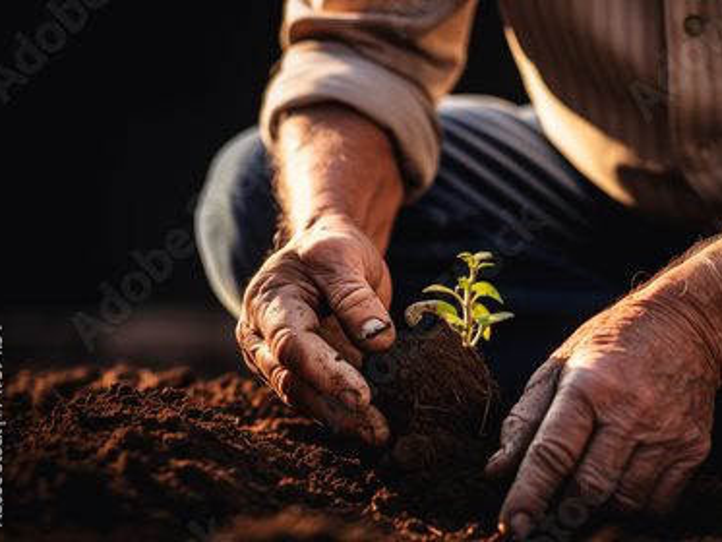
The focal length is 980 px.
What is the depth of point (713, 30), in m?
0.662
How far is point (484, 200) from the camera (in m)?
0.859
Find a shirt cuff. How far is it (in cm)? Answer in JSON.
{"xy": [364, 97], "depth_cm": 71.7}
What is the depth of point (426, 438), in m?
0.519
